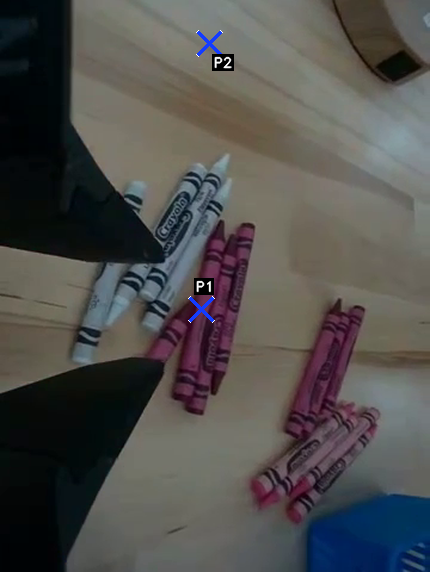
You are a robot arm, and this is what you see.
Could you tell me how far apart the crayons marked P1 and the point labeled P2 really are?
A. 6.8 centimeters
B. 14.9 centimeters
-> B
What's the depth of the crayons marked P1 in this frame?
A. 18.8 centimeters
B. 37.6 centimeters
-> A
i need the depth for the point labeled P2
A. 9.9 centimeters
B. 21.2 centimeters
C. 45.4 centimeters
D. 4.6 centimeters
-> B
